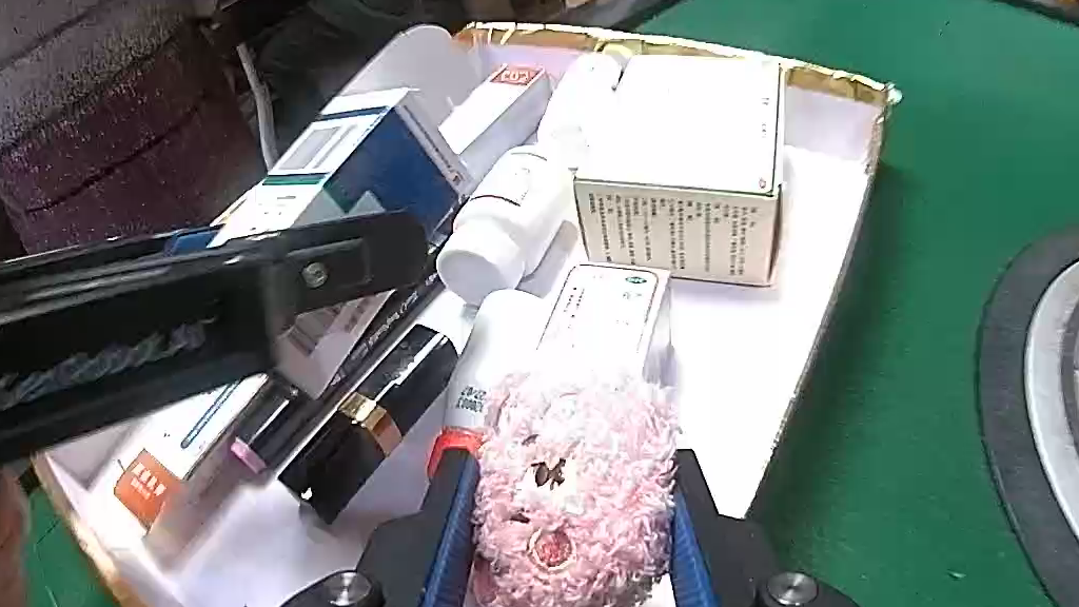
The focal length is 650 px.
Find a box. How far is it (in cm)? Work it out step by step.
Pixel: (679, 184)
Edge pixels: (588, 157), (781, 173)
Span in the image = sqrt((781 - 588)**2 + (173 - 157)**2) = 194 px
Actual span ~ 6.7 cm
Depth = focal length * actual span / span in the image = 650 * 6.7 / 194 = 22.4 cm
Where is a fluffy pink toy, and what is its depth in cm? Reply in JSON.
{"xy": [579, 455], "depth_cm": 11.3}
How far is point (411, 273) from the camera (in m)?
0.151
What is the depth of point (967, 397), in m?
0.183
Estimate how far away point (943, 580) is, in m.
0.144
